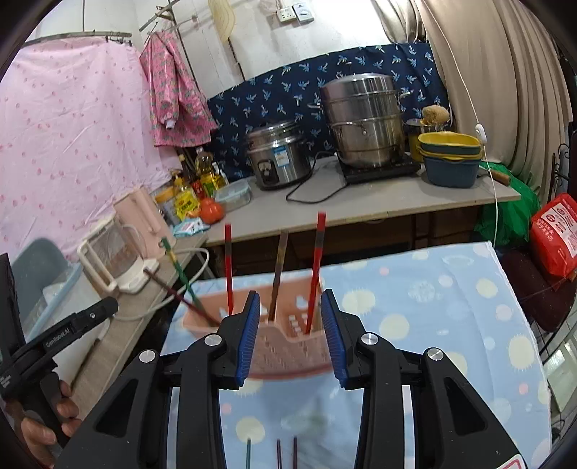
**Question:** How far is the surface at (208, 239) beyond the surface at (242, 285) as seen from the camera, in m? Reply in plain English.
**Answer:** 0.195 metres farther.

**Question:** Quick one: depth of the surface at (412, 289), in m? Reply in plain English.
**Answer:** Looks like 0.357 metres.

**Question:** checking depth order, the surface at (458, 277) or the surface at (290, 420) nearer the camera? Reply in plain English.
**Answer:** Closer: the surface at (290, 420)

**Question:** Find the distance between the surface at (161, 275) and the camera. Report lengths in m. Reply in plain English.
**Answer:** Approximately 0.564 metres.

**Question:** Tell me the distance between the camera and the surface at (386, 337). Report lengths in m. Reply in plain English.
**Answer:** 0.302 metres from the camera.

